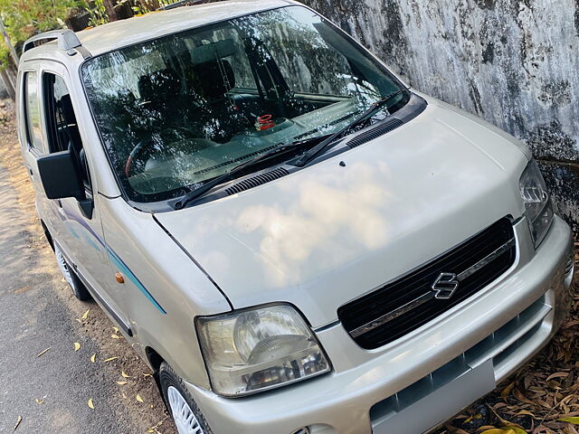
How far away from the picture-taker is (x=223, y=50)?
3533mm

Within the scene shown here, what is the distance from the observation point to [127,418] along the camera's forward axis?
3604 mm

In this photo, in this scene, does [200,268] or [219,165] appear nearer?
[200,268]

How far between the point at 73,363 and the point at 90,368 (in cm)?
19

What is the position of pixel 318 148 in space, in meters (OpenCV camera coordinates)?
(0.14, -0.31, 2.89)

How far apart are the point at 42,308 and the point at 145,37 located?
2926 mm

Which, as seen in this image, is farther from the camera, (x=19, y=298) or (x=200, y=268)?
(x=19, y=298)

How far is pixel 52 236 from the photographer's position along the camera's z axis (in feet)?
16.7

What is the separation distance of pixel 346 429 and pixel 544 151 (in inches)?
95.8

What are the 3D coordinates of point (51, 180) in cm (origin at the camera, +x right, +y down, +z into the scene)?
(-115, -18, 302)

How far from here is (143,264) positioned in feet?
8.52

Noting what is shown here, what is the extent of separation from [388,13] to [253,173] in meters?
2.43

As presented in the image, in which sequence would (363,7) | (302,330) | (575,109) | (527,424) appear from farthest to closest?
(363,7) → (575,109) → (527,424) → (302,330)

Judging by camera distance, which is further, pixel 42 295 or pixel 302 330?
pixel 42 295

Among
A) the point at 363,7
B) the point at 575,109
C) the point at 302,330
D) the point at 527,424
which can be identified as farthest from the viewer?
the point at 363,7

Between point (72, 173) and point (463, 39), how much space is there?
2571 mm

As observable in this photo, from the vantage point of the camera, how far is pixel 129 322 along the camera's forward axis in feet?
10.1

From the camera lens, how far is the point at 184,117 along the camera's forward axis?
3211mm

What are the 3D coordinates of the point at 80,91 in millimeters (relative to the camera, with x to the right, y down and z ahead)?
(-1054, -630, 3160)

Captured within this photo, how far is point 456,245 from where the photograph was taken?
240cm

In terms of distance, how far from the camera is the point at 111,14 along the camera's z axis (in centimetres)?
824

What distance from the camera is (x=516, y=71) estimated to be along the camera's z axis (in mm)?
3803

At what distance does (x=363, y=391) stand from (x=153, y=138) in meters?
1.63
